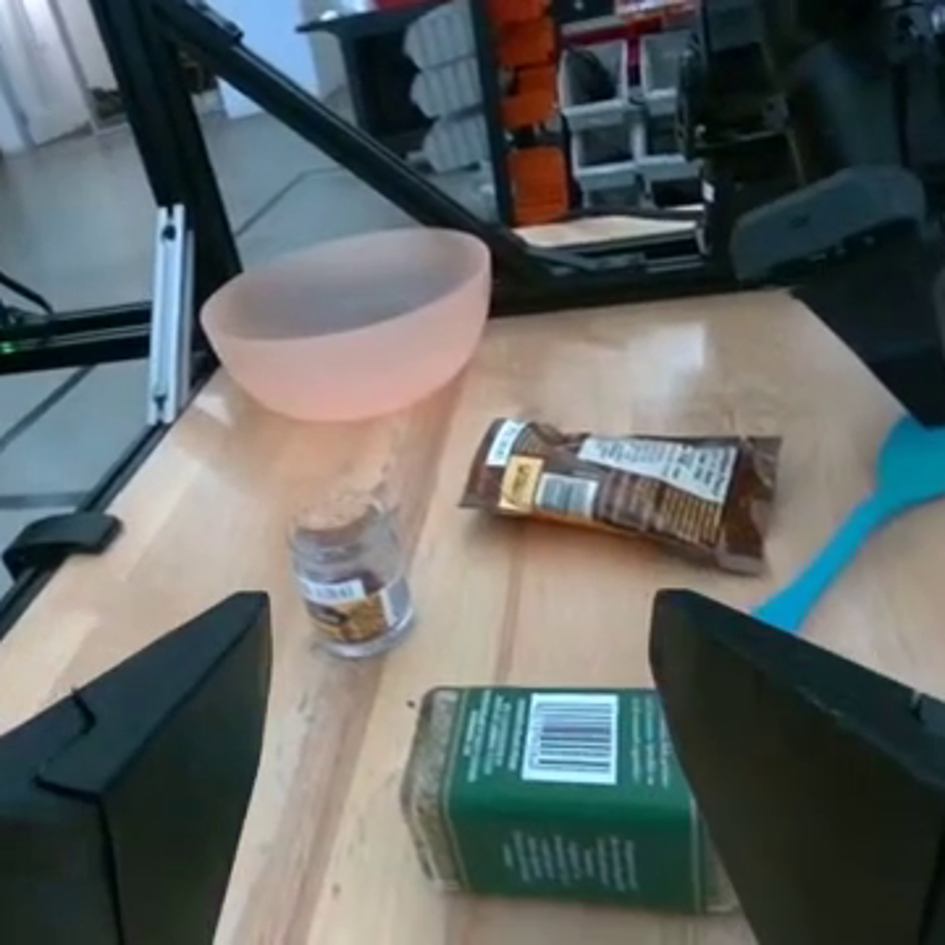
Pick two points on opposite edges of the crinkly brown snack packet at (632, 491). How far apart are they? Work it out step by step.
Physical span ≈ 12.3 cm
Edge pixels: (469, 473), (769, 506)
Apparent span = √((769 − 469)² + (506 − 473)²) = 302 px
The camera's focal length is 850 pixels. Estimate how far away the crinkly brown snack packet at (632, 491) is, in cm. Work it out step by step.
Distance = focal length × physical span ÷ apparent span = 850 × 12.3 ÷ 302 = 34.6 cm
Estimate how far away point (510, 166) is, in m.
2.60
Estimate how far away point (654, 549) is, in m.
0.34
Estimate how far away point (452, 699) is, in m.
0.24
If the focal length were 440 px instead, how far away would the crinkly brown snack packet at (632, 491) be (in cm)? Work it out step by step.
Distance = focal length × physical span ÷ apparent span = 440 × 12.3 ÷ 302 = 17.9 cm
